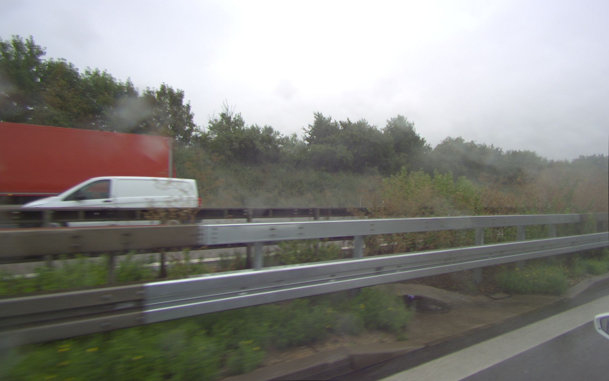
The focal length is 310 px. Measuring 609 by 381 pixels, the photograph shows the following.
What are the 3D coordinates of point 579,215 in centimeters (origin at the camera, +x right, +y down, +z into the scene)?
(610, 48, 699)

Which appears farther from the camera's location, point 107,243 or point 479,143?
point 479,143

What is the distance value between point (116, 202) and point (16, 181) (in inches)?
194

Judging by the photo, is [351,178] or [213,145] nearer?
[213,145]

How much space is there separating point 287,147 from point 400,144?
15.5 m

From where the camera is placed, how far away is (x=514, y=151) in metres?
59.3

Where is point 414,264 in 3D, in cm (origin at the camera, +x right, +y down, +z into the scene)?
(139, 88, 402)

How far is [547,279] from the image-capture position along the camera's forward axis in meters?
5.13

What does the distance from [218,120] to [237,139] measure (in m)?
5.60

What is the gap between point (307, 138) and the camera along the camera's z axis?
133 feet

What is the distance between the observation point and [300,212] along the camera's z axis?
595cm

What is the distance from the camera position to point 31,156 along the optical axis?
11.7 m

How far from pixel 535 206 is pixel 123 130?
32.0 metres

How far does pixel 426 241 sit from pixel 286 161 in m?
26.5

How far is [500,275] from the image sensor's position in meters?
5.21

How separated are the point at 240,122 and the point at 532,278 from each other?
33497 millimetres

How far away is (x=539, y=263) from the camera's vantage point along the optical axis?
5614 millimetres

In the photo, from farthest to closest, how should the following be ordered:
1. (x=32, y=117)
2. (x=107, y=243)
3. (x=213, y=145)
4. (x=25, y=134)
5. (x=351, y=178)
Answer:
(x=351, y=178) → (x=32, y=117) → (x=213, y=145) → (x=25, y=134) → (x=107, y=243)

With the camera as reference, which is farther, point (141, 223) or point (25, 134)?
point (25, 134)

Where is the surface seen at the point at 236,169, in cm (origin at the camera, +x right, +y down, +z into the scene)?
(-663, -213, 2922)

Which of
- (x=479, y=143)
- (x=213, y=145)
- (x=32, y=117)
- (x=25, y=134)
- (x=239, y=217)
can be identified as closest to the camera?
(x=239, y=217)

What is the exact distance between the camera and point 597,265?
6361mm

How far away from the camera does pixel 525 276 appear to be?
16.9 feet
